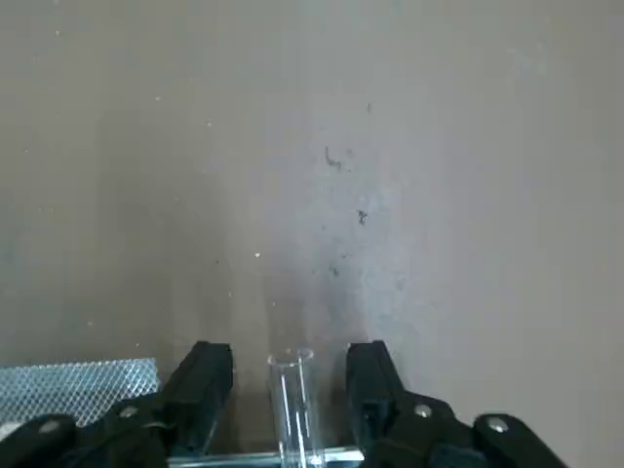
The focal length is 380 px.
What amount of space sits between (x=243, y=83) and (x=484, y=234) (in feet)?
0.508

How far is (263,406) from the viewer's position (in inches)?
7.20

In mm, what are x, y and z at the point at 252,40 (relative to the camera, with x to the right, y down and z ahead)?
(-36, -113, 215)

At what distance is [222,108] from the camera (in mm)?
208

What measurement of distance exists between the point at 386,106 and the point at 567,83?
0.341 feet

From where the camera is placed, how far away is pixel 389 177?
20.2cm

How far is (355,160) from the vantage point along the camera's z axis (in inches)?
8.01

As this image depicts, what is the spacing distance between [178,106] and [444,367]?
197mm

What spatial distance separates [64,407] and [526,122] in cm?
26.1

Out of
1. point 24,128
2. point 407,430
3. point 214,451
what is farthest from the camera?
point 24,128

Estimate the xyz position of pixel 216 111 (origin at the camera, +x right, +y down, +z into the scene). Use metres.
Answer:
(-0.054, -0.070, 0.208)

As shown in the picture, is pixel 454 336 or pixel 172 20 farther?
pixel 172 20

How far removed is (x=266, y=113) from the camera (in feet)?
0.682

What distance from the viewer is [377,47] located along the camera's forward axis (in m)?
0.214

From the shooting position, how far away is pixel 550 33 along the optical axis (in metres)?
0.216

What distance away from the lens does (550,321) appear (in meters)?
0.189

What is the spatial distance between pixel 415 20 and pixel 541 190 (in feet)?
0.393

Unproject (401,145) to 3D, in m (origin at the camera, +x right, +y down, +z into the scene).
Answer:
(0.047, -0.050, 0.205)

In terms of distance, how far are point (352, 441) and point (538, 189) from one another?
0.161 metres

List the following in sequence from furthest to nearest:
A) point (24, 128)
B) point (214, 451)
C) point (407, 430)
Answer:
point (24, 128), point (214, 451), point (407, 430)

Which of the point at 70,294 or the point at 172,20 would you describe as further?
the point at 172,20

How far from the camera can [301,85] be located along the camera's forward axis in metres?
0.211

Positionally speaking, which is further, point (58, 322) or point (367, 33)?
point (367, 33)
